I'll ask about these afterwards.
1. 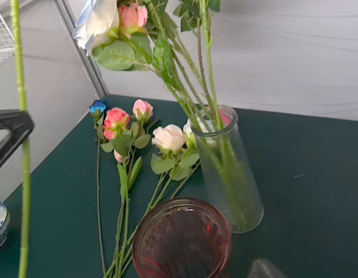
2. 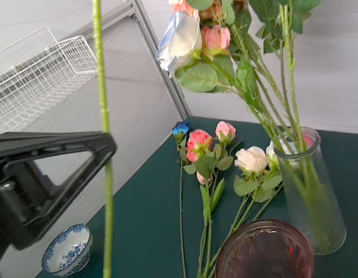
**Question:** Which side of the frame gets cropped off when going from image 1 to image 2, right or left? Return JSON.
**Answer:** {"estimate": "right"}

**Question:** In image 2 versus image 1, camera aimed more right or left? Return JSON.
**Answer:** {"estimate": "left"}

